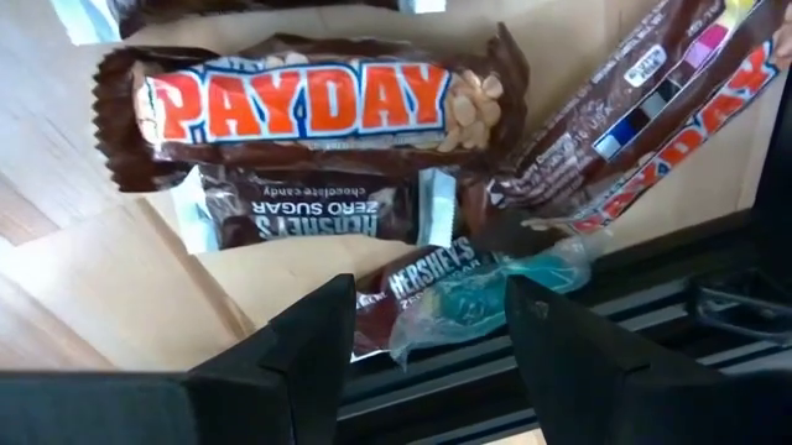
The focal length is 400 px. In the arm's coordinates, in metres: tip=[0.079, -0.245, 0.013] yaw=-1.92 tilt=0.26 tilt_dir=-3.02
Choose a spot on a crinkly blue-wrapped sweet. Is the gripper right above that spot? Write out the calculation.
Crinkly blue-wrapped sweet: at (477, 297)
Where the gripper would land: (422, 248)
Gap right in the picture ≈ 0.018 m
Gap up in the picture ≈ -0.016 m
Picture right, in the arm's axes = (cos(yaw), sin(yaw)) = (cos(-1.92), sin(-1.92)) = (-0.342, -0.940)
Picture up, in the arm's axes = (-sin(yaw), cos(yaw)) = (0.940, -0.342)
Move = gap right · picture right + gap up · picture up = 0.018 · (-0.342, -0.940) + (-0.016) · (0.940, -0.342) = (-0.021, -0.011) m
Goal = tip + move = (0.079, -0.245) + (-0.021, -0.011) = (0.058, -0.256) m
Distance to move = √((-0.021)² + (-0.011)²) = 0.024 m
Lined up (within 0.02 m)? 0.024 ≥ 0.02, so no
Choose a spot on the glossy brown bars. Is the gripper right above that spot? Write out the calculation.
Glossy brown bars: at (309, 105)
Where the gripper would land: (422, 248)
Gap right in the picture ≈ -0.027 m
Gap up in the picture ≈ 0.053 m
Picture right, in the arm's axes = (cos(yaw), sin(yaw)) = (cos(-1.92), sin(-1.92)) = (-0.342, -0.940)
Picture up, in the arm's axes = (-sin(yaw), cos(yaw)) = (0.940, -0.342)
Move = gap right · picture right + gap up · picture up = -0.027 · (-0.342, -0.940) + 0.053 · (0.940, -0.342) = (0.059, 0.007) m
Goal = tip + move = (0.079, -0.245) + (0.059, 0.007) = (0.138, -0.238) m
Distance to move = √(0.059² + 0.007²) = 0.059 m
Lined up (within 0.02 m)? 0.059 ≥ 0.02, so no
